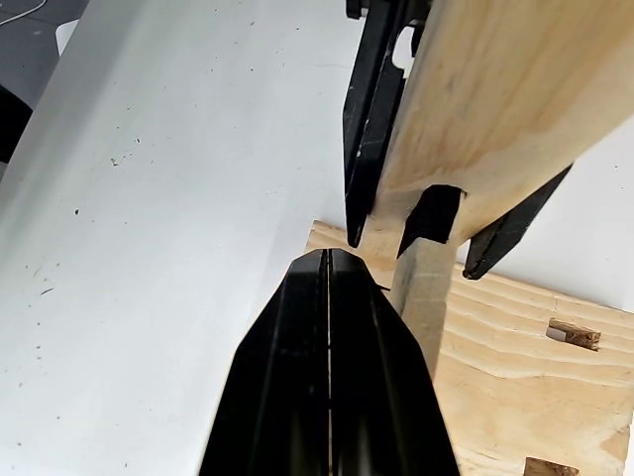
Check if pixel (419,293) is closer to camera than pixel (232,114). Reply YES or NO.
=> YES.
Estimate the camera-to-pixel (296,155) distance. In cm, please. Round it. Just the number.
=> 24
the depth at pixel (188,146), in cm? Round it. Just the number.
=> 23
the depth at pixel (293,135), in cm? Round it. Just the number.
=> 24
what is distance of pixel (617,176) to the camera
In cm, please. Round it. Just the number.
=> 24
